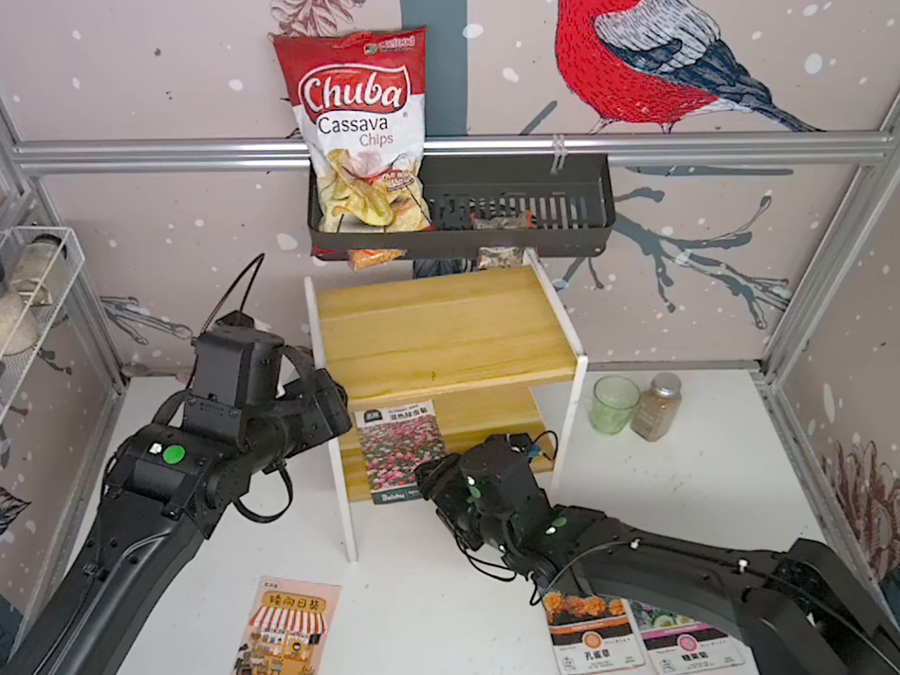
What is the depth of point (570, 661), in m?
0.89
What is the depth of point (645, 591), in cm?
58.5
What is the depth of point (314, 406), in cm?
64.9
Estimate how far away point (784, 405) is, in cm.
124.5
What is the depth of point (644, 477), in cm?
109.2
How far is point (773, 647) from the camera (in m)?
0.47
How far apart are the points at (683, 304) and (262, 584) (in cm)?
85.5
